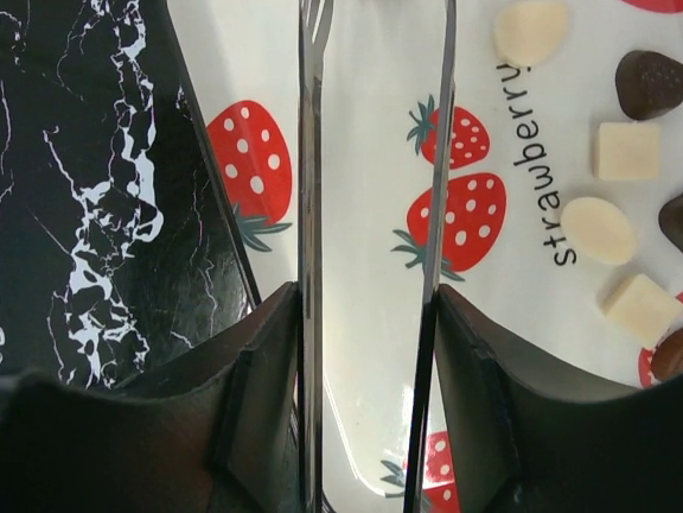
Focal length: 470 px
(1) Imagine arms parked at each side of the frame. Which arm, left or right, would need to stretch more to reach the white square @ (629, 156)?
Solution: left
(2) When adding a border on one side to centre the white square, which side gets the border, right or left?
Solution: right
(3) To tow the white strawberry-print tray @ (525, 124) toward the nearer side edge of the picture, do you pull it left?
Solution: no
